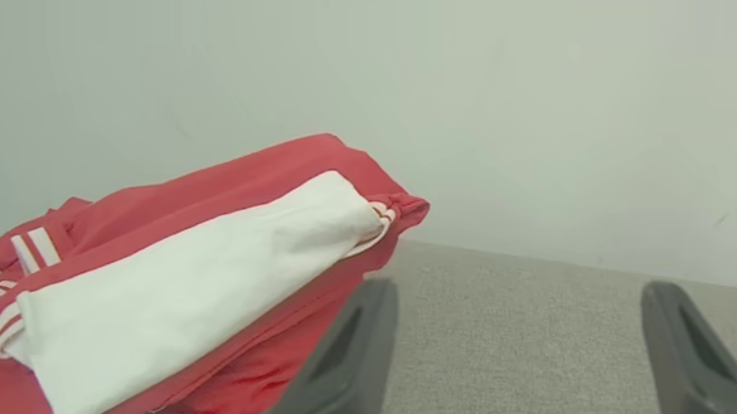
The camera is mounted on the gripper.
the spot at (33, 38) camera range	72 cm
the spot at (447, 155) distance from lens	65 cm
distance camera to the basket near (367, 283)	No basket visible
